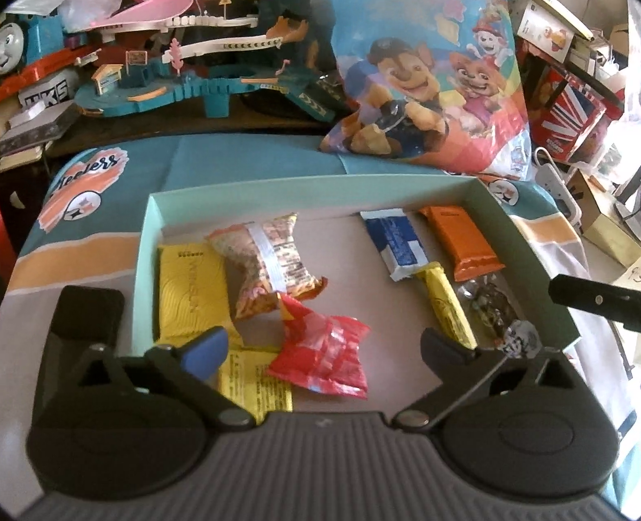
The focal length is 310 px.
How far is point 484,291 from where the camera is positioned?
0.894 ft

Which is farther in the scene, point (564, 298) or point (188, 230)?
point (188, 230)

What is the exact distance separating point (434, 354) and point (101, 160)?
475mm

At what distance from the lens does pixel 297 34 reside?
17.35 inches

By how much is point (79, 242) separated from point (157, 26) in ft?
1.37

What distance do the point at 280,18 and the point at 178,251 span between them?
1.617 feet

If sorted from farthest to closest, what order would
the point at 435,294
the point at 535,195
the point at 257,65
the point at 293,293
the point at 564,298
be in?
the point at 257,65, the point at 535,195, the point at 435,294, the point at 293,293, the point at 564,298

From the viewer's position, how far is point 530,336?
25.5cm

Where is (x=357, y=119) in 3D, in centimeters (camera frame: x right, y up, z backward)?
(5.1, 19.5, -38.8)

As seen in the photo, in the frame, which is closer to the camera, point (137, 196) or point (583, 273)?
point (137, 196)

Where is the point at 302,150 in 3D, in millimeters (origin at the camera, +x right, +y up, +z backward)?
(-26, 153, -407)

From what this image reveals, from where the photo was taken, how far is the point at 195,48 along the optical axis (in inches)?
15.97

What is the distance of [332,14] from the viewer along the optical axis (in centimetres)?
38.2

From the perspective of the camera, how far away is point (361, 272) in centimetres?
29.1

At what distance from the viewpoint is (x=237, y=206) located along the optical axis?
28.0 centimetres

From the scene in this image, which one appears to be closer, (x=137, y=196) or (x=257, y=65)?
(x=137, y=196)

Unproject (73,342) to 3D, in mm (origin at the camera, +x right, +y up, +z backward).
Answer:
(-214, -72, -191)

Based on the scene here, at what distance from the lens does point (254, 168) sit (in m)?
0.37

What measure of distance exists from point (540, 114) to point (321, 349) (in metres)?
0.80

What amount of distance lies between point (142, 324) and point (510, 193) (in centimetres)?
53.6

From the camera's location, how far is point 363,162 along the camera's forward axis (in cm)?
41.0

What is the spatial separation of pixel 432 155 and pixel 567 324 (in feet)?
0.97

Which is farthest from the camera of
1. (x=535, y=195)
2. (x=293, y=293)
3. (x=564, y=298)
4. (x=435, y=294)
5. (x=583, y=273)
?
(x=535, y=195)
